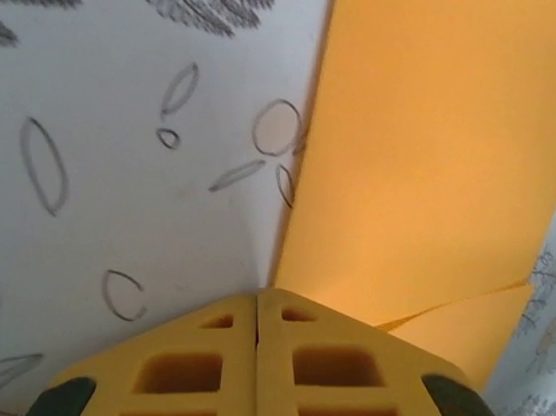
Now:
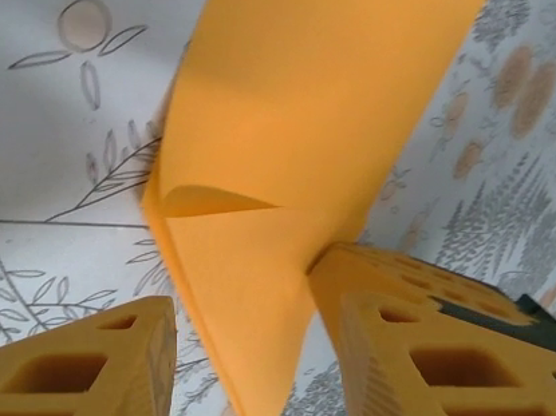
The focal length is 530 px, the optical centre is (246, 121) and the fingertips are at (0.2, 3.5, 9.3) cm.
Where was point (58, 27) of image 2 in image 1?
[252, 138]
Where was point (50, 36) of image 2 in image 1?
[245, 149]
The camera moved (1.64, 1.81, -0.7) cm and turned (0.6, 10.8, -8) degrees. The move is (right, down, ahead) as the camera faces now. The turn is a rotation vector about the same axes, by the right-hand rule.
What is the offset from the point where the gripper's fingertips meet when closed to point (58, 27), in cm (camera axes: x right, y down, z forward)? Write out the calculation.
Same point in image 1: (252, 138)
Lens distortion: small
Without the rotation = (252, 138) rotated by (-0.6, -10.8, 8) degrees = (149, 137)
Shift in y = 137 - 27 = 110 px
Pixels from centre = 137 - 121 = 16 px
Depth = (focal length * move down - pixels from centre * move ahead) / shift = (530 * 1.81 - 16 * (-0.7)) / 110 = (959.3 - (-11.2)) / 110 = 970.5 / 110 = 8.8 cm
Right of the camera = (x - centre x) * depth / focal length = (58 - 246) * 8.8 / 530 = -3.1 cm
Down from the camera = (y - centre y) * depth / focal length = (27 - 121) * 8.8 / 530 = -1.6 cm
From the fingertips = (right, down, depth) - fingertips = (-3.1, -1.6, 8.8) - (0.2, 3.5, 9.3) = (-3.3, -5.1, -0.5) cm
Would the fingertips close on that exact spot? no
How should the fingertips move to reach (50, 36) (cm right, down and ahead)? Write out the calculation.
Same point in image 1: (245, 149)
Lens distortion: small
Without the rotation = (245, 149) rotated by (-0.6, -10.8, 8) degrees = (140, 148)
Shift in y = 148 - 36 = 112 px
Pixels from centre = 148 - 121 = 27 px
Depth = (focal length * move down - pixels from centre * move ahead) / shift = (530 * 1.81 - 27 * (-0.7)) / 112 = (959.3 - (-18.9)) / 112 = 978.2 / 112 = 8.7 cm
Right of the camera = (x - centre x) * depth / focal length = (50 - 246) * 8.7 / 530 = -3.2 cm
Down from the camera = (y - centre y) * depth / focal length = (36 - 121) * 8.7 / 530 = -1.4 cm
From the fingertips = (right, down, depth) - fingertips = (-3.2, -1.4, 8.7) - (0.2, 3.5, 9.3) = (-3.4, -4.9, -0.6) cm
Would the fingertips close on that exact spot? no
